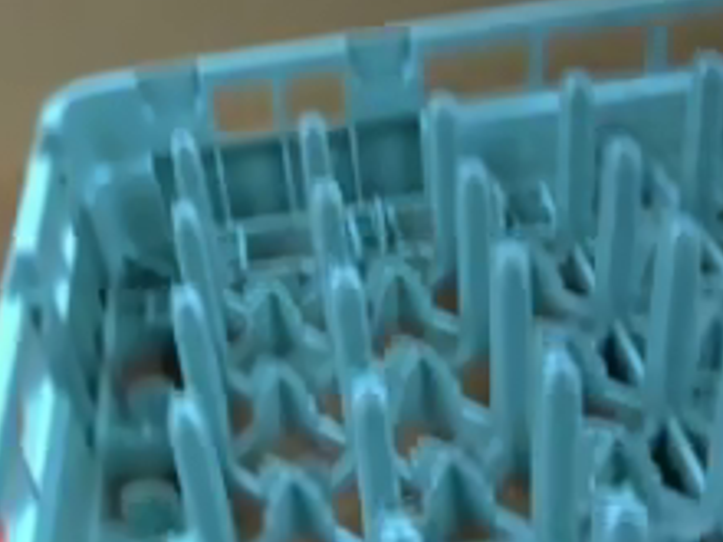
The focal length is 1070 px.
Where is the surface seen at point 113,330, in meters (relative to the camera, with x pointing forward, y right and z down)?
(0.461, -0.109, 0.026)

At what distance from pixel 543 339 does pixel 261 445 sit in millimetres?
111

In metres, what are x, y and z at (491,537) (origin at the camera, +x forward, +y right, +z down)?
(0.372, 0.040, 0.087)

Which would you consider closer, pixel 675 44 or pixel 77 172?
pixel 77 172

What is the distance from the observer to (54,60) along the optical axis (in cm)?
61.5

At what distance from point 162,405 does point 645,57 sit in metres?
0.27

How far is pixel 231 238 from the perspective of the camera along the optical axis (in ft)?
1.68

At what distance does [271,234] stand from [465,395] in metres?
0.14

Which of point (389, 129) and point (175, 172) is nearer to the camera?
point (175, 172)

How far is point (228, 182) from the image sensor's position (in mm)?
511

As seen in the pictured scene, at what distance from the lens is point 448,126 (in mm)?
467

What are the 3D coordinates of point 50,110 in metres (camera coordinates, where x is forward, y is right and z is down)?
(0.456, -0.138, -0.071)

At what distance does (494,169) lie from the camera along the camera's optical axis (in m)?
0.51

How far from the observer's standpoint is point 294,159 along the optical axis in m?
0.51

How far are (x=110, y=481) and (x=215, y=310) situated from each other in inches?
3.02

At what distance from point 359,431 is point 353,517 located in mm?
75

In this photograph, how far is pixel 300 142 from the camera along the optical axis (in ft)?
1.65

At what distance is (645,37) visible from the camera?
0.51 meters

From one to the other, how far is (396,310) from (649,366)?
0.11 m

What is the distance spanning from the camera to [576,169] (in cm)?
48.0
